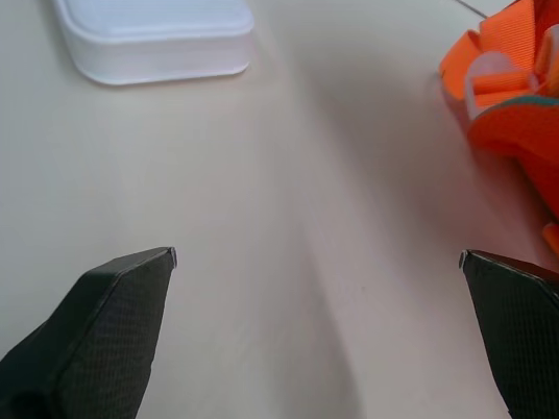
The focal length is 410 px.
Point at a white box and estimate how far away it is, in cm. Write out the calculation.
Location: (127, 33)
Edges: (65, 35), (250, 35)
Size in pixels = 250 − 65 = 185 px
Real size ≈ 7.9 cm
Depth = focal length × real size ÷ size in pixels = 410 × 7.9 ÷ 185 = 17.5 cm
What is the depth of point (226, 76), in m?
0.212
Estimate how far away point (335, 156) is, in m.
0.195
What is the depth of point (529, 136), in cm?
17.5
